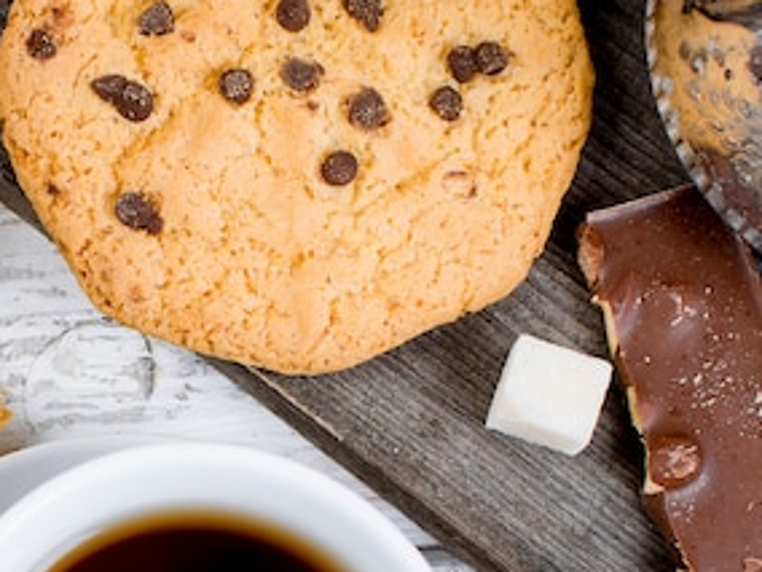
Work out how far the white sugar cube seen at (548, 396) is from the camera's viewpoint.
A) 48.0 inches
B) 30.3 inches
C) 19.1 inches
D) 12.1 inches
C
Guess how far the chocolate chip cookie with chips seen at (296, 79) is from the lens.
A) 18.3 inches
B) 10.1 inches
A
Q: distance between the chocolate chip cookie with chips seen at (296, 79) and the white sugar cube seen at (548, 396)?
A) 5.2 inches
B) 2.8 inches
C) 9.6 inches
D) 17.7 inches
B
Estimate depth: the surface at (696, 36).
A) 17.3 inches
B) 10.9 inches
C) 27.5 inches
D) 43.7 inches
A
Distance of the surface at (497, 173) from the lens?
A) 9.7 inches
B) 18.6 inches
B
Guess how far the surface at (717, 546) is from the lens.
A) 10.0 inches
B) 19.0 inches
B
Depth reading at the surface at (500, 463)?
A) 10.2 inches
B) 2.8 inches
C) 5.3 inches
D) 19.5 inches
D
